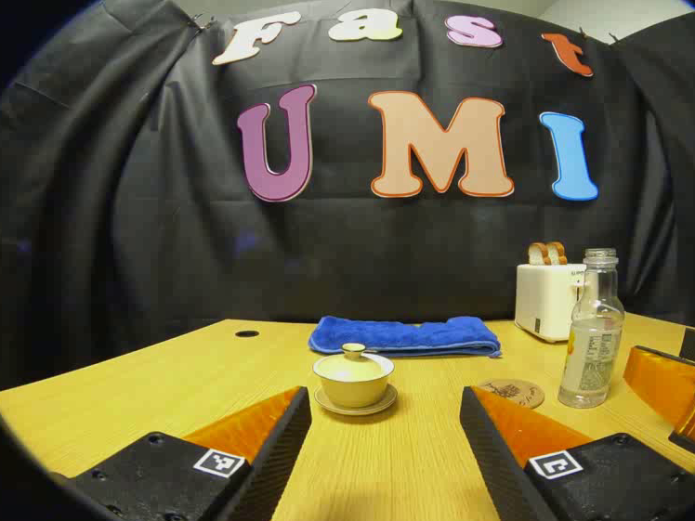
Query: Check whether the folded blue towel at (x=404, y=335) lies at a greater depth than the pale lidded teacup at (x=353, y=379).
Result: Yep
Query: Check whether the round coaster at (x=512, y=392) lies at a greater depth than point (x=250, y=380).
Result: Nope
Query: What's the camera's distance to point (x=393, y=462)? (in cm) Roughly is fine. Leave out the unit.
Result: 19
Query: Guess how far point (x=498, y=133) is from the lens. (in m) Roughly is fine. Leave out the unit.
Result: 0.61
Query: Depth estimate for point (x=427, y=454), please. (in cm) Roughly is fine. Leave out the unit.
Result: 19
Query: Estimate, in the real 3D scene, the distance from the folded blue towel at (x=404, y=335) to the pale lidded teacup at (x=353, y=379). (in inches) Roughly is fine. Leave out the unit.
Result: 9
